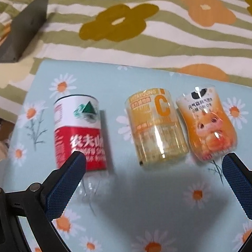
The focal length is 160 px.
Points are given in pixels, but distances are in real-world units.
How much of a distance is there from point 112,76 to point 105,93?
0.105 feet

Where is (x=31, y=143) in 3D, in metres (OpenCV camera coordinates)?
(-0.160, 0.033, 0.236)

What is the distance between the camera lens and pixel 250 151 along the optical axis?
7.70 inches

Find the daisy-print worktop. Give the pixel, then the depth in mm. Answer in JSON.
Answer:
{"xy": [156, 208], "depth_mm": 195}

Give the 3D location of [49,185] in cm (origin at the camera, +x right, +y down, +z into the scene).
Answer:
(-4.4, 3.4, 8.0)

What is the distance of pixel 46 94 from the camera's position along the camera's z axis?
0.256 m

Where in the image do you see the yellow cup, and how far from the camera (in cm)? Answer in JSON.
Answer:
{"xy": [156, 129], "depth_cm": 16.5}

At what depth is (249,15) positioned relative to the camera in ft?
1.559

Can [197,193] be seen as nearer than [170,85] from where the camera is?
Yes

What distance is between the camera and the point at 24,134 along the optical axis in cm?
24.1

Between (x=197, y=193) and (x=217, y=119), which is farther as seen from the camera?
(x=197, y=193)

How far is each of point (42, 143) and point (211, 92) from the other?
0.254 meters

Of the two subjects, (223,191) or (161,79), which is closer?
(223,191)

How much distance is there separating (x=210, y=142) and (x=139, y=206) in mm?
125

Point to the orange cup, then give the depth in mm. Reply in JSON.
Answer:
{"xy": [207, 126], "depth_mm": 162}

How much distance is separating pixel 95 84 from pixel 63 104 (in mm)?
85

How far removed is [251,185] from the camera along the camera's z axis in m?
0.064

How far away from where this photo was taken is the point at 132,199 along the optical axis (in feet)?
0.663

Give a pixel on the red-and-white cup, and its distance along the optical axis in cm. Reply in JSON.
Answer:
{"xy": [78, 131], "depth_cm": 17.2}

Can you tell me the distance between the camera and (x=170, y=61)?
1.368 ft

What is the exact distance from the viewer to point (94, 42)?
0.500 m
